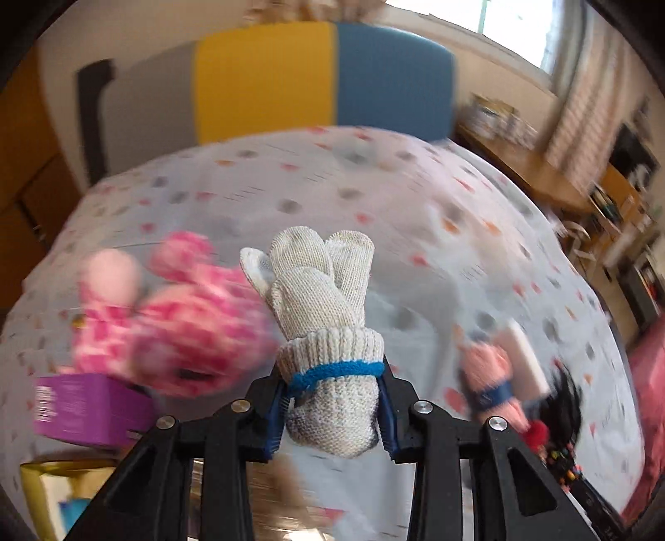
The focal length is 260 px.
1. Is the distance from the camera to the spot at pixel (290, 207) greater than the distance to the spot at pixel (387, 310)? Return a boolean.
True
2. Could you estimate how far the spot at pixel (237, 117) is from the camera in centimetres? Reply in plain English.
The photo places the spot at pixel (237, 117) at a depth of 53.2 centimetres.
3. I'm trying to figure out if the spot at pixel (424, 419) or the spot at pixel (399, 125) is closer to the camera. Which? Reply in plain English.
Of the spot at pixel (424, 419) and the spot at pixel (399, 125), the one in front from the camera's view is the spot at pixel (424, 419).
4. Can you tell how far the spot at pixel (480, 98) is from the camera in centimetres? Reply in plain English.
From where the picture was taken, the spot at pixel (480, 98) is about 65.1 centimetres away.
